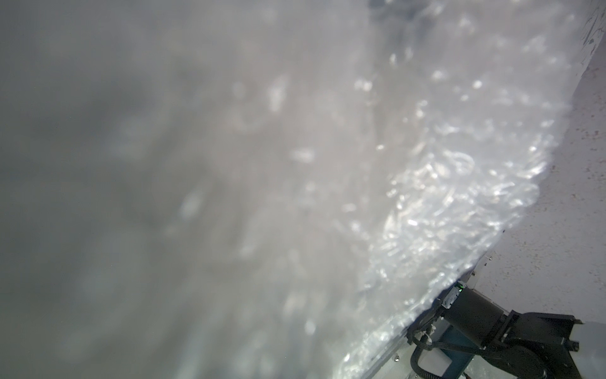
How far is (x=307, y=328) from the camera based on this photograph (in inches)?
2.53

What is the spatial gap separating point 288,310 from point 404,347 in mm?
355

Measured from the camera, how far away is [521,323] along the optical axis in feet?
0.984

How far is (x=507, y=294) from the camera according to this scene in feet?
1.862

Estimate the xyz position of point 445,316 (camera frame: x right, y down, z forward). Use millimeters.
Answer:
(247, 196, 342)

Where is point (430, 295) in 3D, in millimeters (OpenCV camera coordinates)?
(62, 46, 96)

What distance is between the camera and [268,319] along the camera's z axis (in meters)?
0.084

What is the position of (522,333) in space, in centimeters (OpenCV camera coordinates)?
(31.4, 18.6, 28.9)

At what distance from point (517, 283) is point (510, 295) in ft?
0.147

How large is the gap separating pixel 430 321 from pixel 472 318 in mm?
60

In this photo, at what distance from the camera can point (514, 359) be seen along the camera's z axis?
28.6cm

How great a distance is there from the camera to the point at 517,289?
0.547 meters

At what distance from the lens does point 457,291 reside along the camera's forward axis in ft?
1.130

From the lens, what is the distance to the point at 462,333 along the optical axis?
1.094ft

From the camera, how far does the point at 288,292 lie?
0.081 meters
